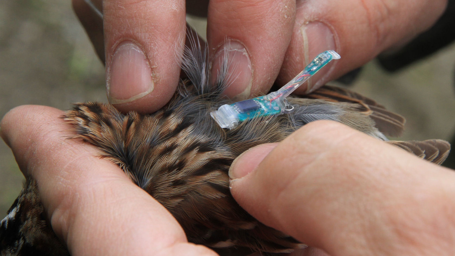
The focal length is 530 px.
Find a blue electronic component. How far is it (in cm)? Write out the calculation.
Location: (271, 98)
Opposite edges: (219, 125), (339, 56)
Apparent size = sqrt((339 - 219)^2 + (125 - 56)^2) = 138 px
Actual size: about 3.0 cm
Depth = focal length * actual size / apparent size = 530 * 3.0 / 138 = 11.5 cm
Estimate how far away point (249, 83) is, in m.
0.124
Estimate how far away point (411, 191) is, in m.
0.086
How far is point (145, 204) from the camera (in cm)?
9.8
